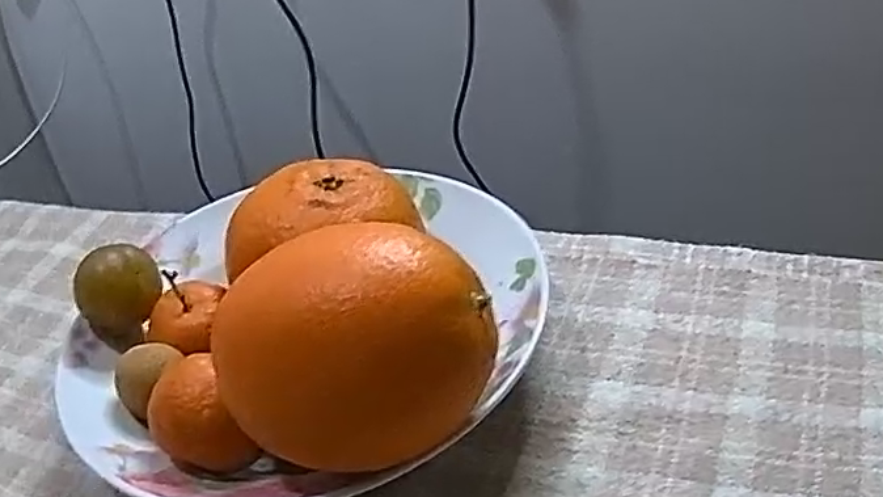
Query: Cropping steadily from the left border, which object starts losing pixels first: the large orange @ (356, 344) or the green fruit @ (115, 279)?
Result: the green fruit
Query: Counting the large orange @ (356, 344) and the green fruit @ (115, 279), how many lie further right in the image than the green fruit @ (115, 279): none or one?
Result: one
